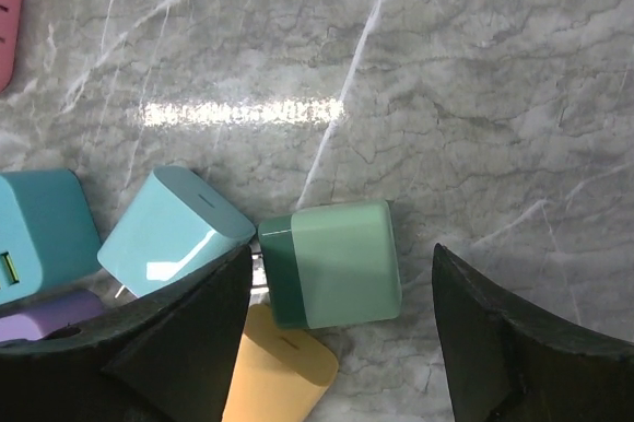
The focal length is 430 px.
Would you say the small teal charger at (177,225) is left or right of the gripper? That's left.
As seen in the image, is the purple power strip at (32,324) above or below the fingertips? The purple power strip at (32,324) appears below the fingertips in the image.
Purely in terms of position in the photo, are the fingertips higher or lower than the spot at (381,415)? In the photo, the fingertips appear higher than the spot at (381,415).
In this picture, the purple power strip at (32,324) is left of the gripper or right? left
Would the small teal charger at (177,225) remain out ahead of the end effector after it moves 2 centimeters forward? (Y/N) N
